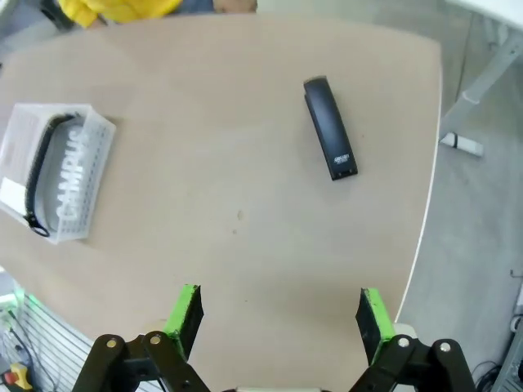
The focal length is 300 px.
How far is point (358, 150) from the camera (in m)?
0.34
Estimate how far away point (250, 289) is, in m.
0.36
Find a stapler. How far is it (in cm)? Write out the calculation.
Pixel: (330, 126)
Opposite edges: (316, 132), (342, 123)
Size in the image = √((342 − 316)² + (132 − 123)²) = 28 px
True size ≈ 3.0 cm
Distance from the camera = focal length × true size / size in the image = 300 × 3.0 / 28 = 32.1 cm
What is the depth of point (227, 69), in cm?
40.3
